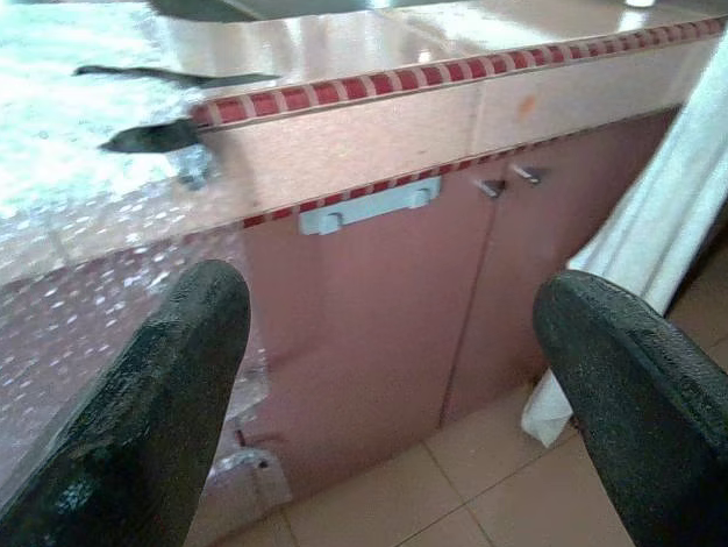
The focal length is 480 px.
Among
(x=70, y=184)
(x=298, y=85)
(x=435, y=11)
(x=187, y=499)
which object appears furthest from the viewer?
(x=435, y=11)

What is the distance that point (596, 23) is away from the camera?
0.42 meters

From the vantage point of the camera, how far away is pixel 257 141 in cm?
28.5

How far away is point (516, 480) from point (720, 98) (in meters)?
0.69

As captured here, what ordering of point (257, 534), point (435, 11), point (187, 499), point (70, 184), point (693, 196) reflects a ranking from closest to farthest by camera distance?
point (187, 499) < point (70, 184) < point (435, 11) < point (693, 196) < point (257, 534)

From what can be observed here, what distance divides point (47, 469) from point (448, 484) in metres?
0.89

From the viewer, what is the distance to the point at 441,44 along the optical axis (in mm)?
357

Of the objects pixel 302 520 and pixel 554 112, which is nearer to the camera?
pixel 554 112

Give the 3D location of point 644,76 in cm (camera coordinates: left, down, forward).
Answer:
(-27.3, -19.2, 44.6)

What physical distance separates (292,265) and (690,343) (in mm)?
388

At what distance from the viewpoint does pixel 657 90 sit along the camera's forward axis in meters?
0.47

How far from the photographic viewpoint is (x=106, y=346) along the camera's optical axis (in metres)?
0.32

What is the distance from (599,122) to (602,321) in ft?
1.51

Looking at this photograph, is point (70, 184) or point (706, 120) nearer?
point (70, 184)

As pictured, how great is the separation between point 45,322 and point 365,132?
23.5 centimetres

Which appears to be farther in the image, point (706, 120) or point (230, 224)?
point (706, 120)

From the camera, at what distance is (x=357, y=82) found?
0.30 m

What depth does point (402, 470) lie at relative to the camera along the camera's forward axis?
862 mm

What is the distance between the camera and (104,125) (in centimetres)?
23.0

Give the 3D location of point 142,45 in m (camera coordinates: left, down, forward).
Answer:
(0.140, -0.144, 0.293)

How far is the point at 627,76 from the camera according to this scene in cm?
43.2

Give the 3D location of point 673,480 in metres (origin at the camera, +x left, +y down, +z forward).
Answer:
(-0.042, 0.028, 0.063)
